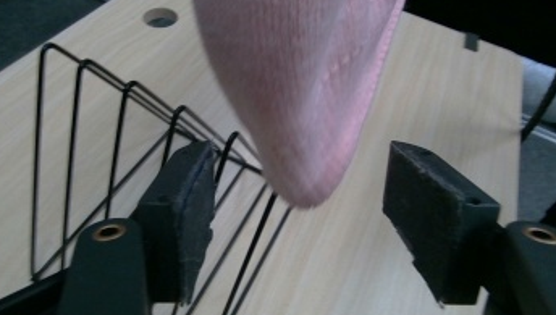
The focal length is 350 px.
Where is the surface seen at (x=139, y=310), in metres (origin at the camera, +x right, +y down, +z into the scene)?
(-0.020, 0.022, 0.050)

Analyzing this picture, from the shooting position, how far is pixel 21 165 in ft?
1.115

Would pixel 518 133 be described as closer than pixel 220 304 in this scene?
No

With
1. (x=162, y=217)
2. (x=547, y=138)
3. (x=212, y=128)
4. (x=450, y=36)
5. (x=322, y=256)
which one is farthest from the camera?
(x=547, y=138)

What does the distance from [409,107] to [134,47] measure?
376mm

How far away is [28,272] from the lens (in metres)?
0.287

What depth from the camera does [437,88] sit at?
50.0 cm

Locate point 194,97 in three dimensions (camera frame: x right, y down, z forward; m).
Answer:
(-0.102, -0.074, 0.424)

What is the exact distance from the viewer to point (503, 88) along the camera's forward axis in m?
0.523

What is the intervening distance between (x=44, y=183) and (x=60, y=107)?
0.100m

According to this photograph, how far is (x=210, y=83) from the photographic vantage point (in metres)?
0.440

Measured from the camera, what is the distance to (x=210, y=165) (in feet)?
0.302

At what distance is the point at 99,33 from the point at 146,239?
487mm

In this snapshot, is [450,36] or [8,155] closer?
[8,155]

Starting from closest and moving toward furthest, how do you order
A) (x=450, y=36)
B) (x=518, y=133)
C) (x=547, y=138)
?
(x=518, y=133), (x=450, y=36), (x=547, y=138)

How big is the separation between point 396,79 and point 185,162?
465 mm

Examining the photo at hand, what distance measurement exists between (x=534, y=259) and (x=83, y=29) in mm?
544

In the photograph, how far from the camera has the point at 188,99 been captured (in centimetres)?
42.0

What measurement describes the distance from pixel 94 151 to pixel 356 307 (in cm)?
30.0

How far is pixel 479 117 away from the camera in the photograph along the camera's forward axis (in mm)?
478

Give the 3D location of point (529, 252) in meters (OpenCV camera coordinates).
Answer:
(0.044, 0.017, 0.063)

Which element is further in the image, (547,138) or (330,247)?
(547,138)

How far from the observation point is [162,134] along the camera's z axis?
1.251 feet
